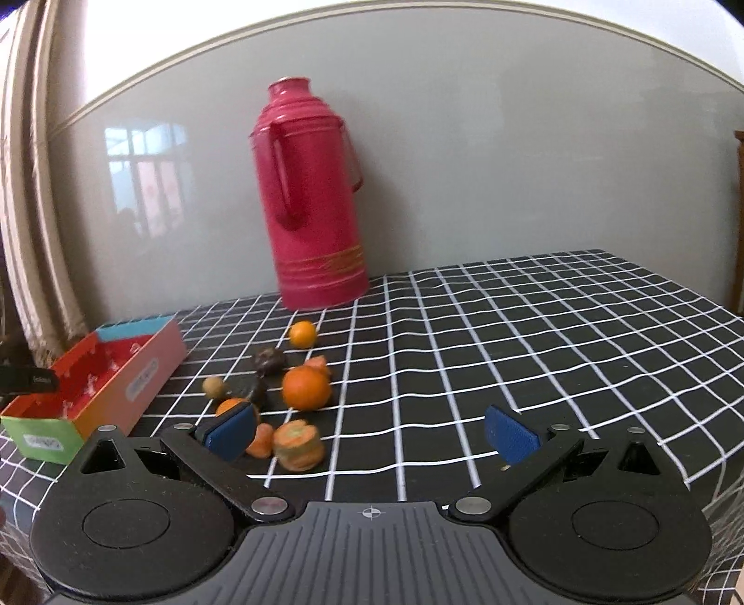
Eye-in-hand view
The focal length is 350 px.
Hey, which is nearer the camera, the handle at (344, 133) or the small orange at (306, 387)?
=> The small orange.
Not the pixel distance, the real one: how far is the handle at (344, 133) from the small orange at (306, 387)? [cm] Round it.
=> 40 cm.
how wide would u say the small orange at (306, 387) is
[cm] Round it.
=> 4 cm.
